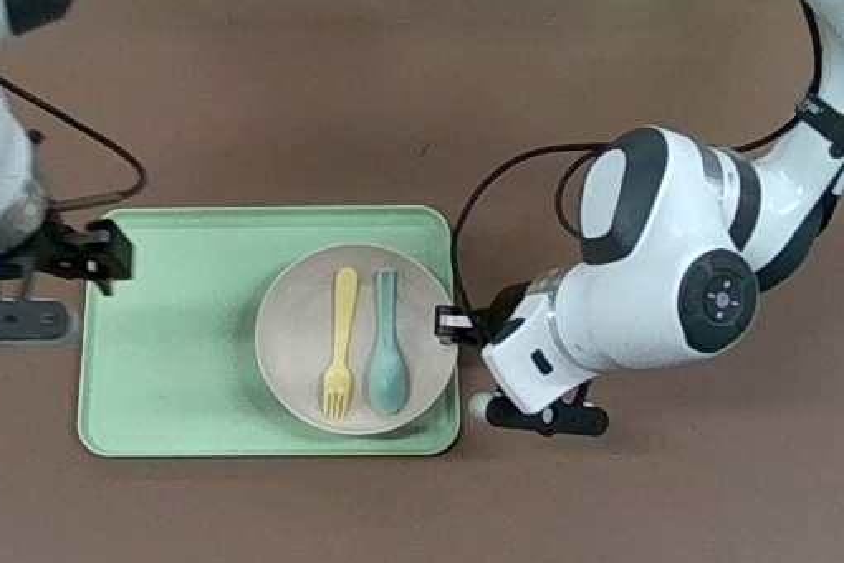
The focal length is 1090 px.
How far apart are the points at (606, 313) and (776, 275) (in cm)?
14.8
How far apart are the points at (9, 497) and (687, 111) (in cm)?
83.8
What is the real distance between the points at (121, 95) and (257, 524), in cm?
50.5
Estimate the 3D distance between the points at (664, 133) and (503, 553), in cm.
45.3
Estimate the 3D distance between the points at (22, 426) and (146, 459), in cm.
13.4
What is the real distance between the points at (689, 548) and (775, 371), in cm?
20.6
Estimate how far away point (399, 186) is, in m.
1.189
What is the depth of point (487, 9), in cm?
127.0
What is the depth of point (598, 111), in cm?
121.8
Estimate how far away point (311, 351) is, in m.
1.086
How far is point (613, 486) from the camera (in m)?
1.067
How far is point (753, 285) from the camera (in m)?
0.739
